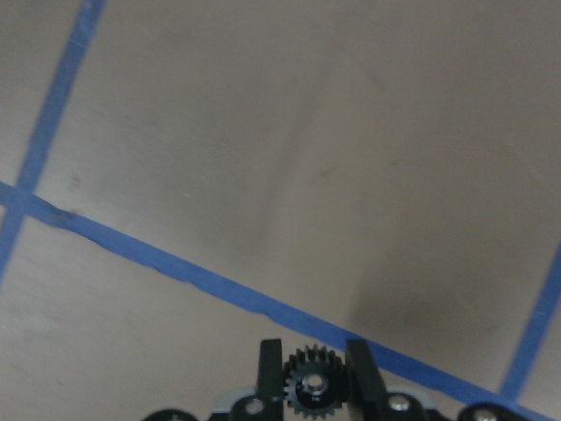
What's the depth of the spot at pixel (483, 99) in this frame? Use centimetres.
20 centimeters
So is the spot at pixel (452, 160) further from the camera than 8 centimeters, would you say? Reply YES or NO.
YES
need distance the spot at pixel (274, 66) to the spot at pixel (488, 238)
Use centimetres.
12 centimeters
From where this photo was taken, how far away is the spot at pixel (85, 43)? Use centimetres.
21 centimeters
If I'm looking through this camera, how far away is the spot at pixel (488, 238)? Use centimetres.
20 centimeters
